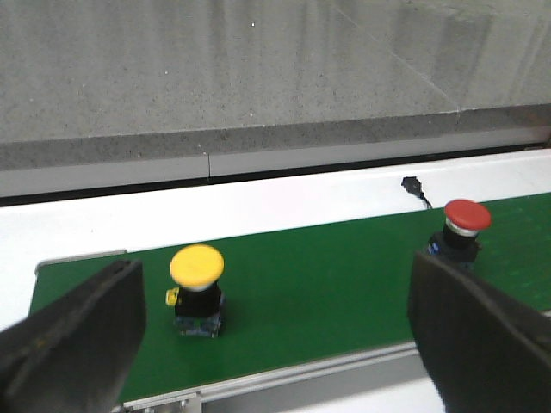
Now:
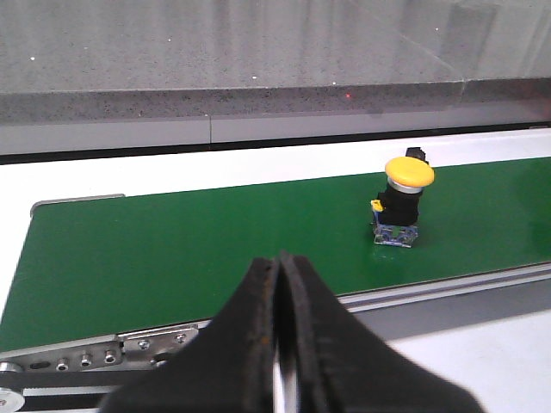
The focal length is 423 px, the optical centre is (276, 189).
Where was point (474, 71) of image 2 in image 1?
[469, 99]
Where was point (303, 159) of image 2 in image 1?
[301, 192]
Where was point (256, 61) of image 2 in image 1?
[252, 94]
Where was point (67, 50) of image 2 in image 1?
[65, 88]
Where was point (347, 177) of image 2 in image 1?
[344, 222]
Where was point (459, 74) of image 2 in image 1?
[453, 103]
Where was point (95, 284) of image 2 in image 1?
hidden
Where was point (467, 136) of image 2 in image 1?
[463, 161]
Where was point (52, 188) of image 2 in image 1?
[54, 233]
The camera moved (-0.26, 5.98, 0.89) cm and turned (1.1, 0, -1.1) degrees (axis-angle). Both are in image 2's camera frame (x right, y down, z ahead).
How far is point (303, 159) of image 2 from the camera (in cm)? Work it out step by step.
Match in image 1: (301, 192)
Lens distortion: small
Corrected for the turn = (301, 192) rotated by (-1.1, 0, 1.1) degrees = (301, 201)
Parallax in y = 201 − 159 = 42 px
Pixels from centre = 201 − 189 = 12 px
Depth = (focal length × move down − pixels from centre × move ahead) / parallax = (423 × 5.98 − 12 × 0.89) / 42 = (2529.54 − 10.68) / 42 = 2518.86 / 42 = 60.0 cm
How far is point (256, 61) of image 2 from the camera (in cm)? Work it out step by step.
Match in image 1: (252, 94)
Lens distortion: small
Corrected for the turn = (252, 94) rotated by (-1.1, 0, 1.1) degrees = (254, 102)
Parallax in y = 102 − 61 = 41 px
Pixels from centre = 102 − 189 = -87 px
Depth = (focal length × move down − pixels from centre × move ahead) / parallax = (423 × 5.98 − (-87) × 0.89) / 41 = (2529.54 − (-77.43)) / 41 = 2606.97 / 41 = 63.6 cm
